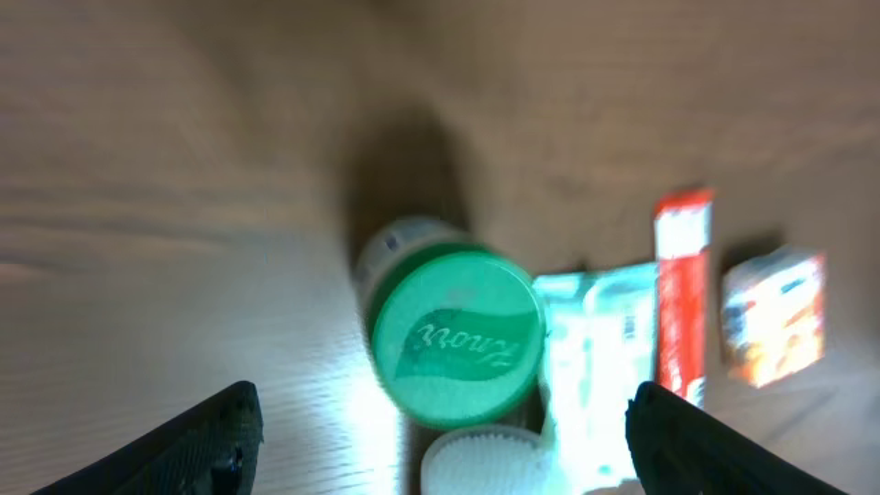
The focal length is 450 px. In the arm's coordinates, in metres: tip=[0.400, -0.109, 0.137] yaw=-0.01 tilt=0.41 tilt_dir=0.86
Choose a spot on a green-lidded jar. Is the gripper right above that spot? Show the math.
Green-lidded jar: pixel (450, 304)
Going straight down, the gripper lands at: (392, 320)
Error right in the picture ~ 0.021 m
Error up in the picture ~ 0.005 m
Picture right, in the arm's axes = (cos(yaw), sin(yaw)) = (cos(-0.01), sin(-0.01)) = (1.000, -0.010)
Picture up, in the arm's axes = (-sin(yaw), cos(yaw)) = (0.010, 1.000)
Move = error right * picture right + error up * picture up = 0.021 * (1.000, -0.010) + 0.005 * (0.010, 1.000) = (0.021, 0.005) m
Goal = tip + move = (0.400, -0.109) + (0.021, 0.005) = (0.421, -0.104) m
Length of the move = sqrt(0.021**2 + 0.005**2) = 0.022 m
Lined up (within 0.02 m)? 0.022 >= 0.02, so no
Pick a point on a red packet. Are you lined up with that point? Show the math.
Red packet: pixel (682, 213)
Going straight down, the gripper lands at: (392, 320)
Error right in the picture ~ 0.189 m
Error up in the picture ~ 0.030 m
Picture right, in the arm's axes = (cos(yaw), sin(yaw)) = (cos(-0.01), sin(-0.01)) = (1.000, -0.010)
Picture up, in the arm's axes = (-sin(yaw), cos(yaw)) = (0.010, 1.000)
Move = error right * picture right + error up * picture up = 0.189 * (1.000, -0.010) + 0.030 * (0.010, 1.000) = (0.189, 0.028) m
Goal = tip + move = (0.400, -0.109) + (0.189, 0.028) = (0.589, -0.081) m
Length of the move = sqrt(0.189**2 + 0.028**2) = 0.191 m
Lined up (within 0.02 m)? 0.191 >= 0.02, so no
